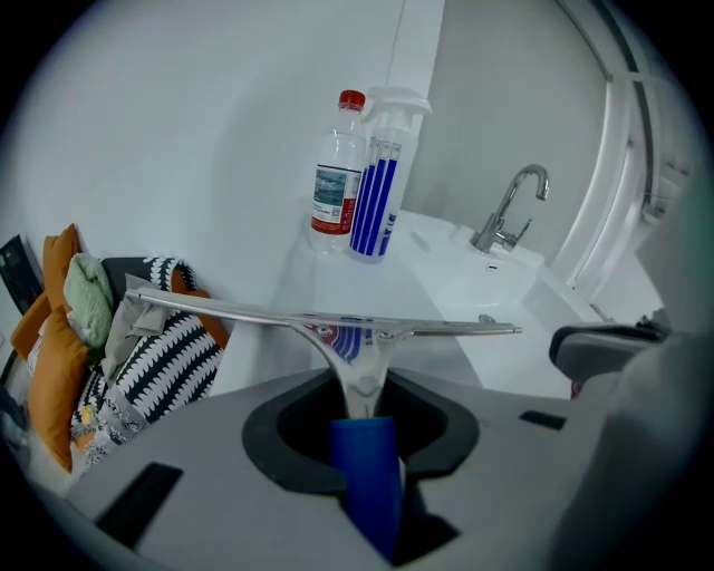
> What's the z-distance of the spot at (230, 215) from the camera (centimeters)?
35.2
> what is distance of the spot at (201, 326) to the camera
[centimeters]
38.9
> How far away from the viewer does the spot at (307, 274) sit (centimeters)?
21.9
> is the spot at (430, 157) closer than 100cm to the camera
Yes.
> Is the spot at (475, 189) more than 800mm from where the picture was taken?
No.
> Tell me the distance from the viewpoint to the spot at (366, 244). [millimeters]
241
